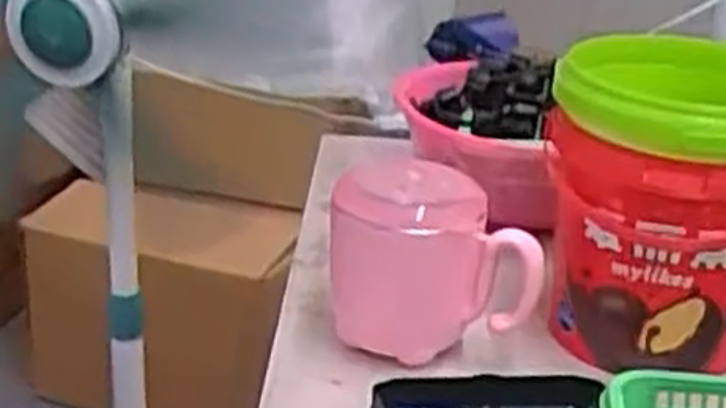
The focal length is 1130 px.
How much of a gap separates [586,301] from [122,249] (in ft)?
2.345

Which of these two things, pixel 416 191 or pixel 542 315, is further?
pixel 542 315

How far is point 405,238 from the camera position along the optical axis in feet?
1.795

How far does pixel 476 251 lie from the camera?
55.8 cm

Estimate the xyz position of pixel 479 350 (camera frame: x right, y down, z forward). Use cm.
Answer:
(6.4, 8.0, 61.6)

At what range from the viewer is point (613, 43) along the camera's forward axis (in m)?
0.616

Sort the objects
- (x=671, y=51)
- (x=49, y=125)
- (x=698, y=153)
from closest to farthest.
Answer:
(x=698, y=153) → (x=671, y=51) → (x=49, y=125)

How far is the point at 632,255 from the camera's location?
55.7cm

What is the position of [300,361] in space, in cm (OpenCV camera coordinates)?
(-3.3, 8.2, 58.8)

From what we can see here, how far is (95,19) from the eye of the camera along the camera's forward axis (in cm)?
101.0

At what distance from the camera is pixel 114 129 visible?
1.128m

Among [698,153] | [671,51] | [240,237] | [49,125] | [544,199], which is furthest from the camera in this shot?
[49,125]

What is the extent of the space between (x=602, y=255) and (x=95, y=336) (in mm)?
1321

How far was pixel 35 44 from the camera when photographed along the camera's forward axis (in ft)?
3.465

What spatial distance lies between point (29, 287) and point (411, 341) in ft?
4.403

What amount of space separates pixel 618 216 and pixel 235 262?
1099 millimetres

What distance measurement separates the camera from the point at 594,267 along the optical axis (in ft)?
1.904

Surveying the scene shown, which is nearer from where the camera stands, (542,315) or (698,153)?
(698,153)

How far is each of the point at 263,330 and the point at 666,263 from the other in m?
1.116

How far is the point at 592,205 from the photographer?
0.562 m

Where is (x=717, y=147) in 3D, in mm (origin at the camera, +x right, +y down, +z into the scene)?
(165, -26, 518)

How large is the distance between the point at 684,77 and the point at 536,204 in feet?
0.413
